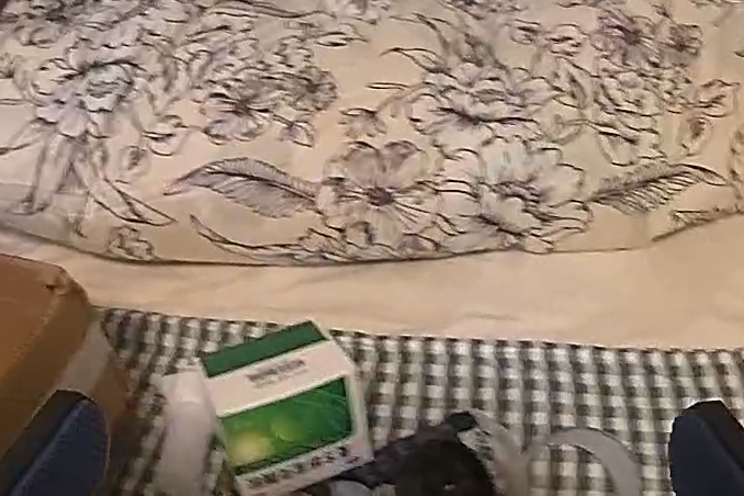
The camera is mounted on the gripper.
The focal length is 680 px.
When the white tube is dragged toward the photo's centre, which side of it leads, left or right?
right
Which side of the frame should the arm head for if it wants to touch the white tube: left or right?
left
